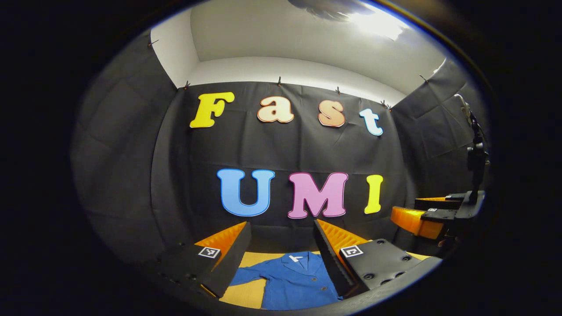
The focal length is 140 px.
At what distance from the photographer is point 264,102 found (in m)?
0.82

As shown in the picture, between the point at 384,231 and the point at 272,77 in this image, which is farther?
the point at 272,77

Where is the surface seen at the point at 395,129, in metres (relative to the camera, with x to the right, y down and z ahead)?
(0.941, -0.309, 0.838)

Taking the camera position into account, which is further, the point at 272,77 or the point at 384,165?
the point at 272,77

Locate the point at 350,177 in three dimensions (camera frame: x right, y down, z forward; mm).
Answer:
(429, 105, 782)

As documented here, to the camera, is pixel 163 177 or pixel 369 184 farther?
pixel 369 184

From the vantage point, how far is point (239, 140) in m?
0.78

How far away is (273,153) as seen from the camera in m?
0.79

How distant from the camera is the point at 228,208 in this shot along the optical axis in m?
0.71

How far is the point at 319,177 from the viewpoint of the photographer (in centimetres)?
78.2

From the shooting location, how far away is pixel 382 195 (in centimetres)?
77.8

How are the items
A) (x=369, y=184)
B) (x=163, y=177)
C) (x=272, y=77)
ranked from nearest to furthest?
1. (x=163, y=177)
2. (x=369, y=184)
3. (x=272, y=77)

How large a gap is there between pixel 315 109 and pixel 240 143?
52.4 centimetres

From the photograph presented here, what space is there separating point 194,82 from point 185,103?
46.1cm

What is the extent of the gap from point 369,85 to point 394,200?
1439mm

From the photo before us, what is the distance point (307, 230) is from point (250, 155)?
60.8 cm

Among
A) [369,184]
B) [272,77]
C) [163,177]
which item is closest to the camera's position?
[163,177]

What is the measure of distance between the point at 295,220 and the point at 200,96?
1.15 metres

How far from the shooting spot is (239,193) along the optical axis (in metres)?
0.74

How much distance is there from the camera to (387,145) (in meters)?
0.81

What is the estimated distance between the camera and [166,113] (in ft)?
2.29

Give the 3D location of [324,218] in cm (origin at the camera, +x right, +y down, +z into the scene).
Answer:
(26.7, 38.7, 76.7)

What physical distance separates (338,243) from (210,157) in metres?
0.82
